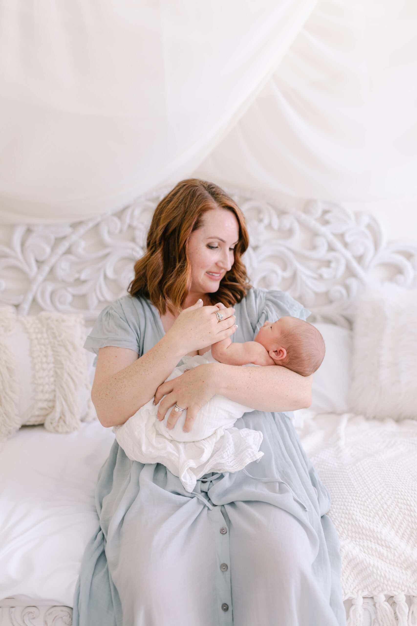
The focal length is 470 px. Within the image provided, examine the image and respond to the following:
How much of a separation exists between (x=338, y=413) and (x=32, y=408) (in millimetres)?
1332

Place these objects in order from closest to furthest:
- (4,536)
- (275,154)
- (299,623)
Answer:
1. (299,623)
2. (4,536)
3. (275,154)

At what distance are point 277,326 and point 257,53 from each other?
3.17 feet

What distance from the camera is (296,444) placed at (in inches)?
55.7

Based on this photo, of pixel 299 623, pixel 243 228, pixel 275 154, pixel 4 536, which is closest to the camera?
pixel 299 623

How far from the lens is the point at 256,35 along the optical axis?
1.54 m

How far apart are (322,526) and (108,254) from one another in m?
1.54

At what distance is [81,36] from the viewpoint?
1.48 meters

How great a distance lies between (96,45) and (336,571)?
168 cm

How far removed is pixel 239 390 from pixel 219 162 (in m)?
1.30

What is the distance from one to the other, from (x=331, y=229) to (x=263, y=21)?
1.06 meters

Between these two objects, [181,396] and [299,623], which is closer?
[299,623]

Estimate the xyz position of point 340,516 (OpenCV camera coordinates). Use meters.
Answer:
(0.38, 0.59, 1.36)

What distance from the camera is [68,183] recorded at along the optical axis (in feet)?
6.23

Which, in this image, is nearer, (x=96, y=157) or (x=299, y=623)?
(x=299, y=623)

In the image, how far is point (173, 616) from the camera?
1.00 metres

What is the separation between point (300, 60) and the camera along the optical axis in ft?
5.75

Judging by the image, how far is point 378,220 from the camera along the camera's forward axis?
7.64 feet

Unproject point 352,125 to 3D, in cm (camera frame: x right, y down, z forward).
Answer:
(59, -77, 193)

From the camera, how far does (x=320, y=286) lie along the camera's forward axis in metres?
2.36

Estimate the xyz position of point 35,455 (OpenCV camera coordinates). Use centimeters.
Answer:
(-64, 52, 172)

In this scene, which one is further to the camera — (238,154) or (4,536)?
(238,154)

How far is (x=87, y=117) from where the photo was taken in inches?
66.0
